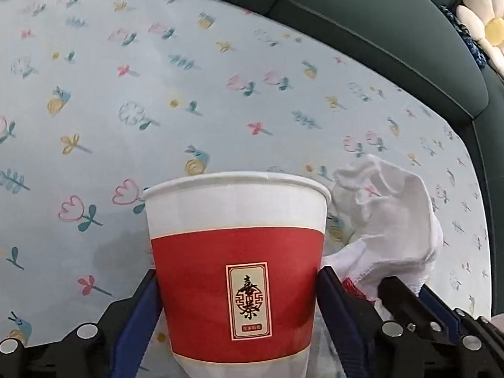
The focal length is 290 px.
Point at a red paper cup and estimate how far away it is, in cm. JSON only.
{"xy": [237, 241], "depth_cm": 9.8}
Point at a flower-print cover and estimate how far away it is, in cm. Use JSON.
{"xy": [21, 104], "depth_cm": 14.0}
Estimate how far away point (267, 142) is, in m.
0.188
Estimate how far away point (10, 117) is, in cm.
13.5
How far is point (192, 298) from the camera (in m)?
0.100
